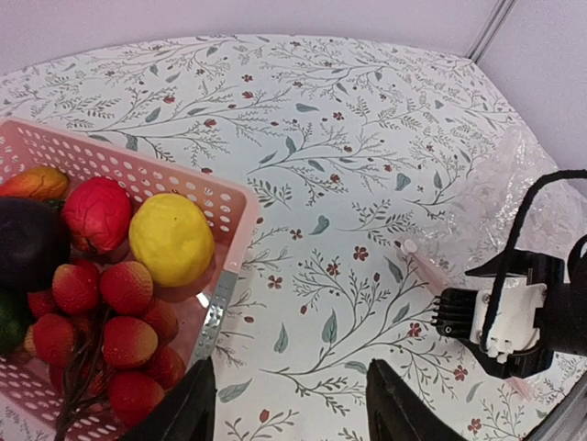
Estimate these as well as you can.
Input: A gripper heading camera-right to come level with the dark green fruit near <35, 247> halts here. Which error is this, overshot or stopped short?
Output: Overshot
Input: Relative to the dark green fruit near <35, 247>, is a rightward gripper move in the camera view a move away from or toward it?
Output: Away from
